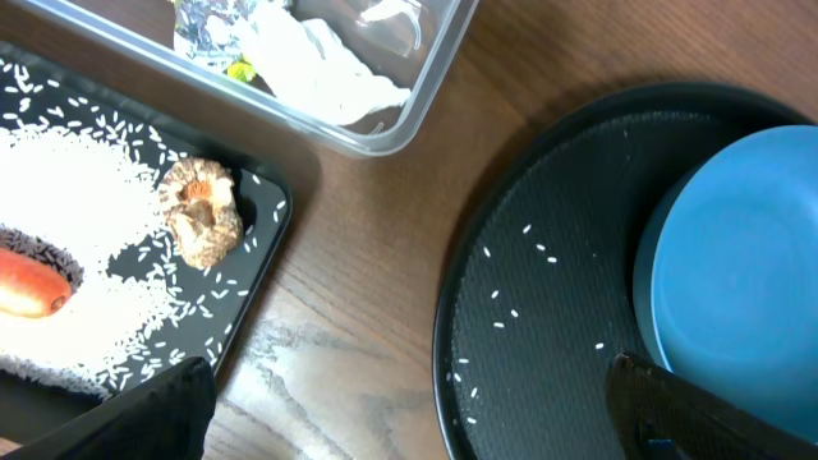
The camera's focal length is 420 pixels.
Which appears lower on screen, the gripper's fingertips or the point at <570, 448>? the point at <570, 448>
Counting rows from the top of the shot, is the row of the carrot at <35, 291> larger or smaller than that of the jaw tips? smaller
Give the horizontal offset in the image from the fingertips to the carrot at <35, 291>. 21 centimeters left
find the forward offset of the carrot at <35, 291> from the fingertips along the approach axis 12 centimeters
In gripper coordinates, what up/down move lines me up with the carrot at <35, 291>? 6 centimeters down
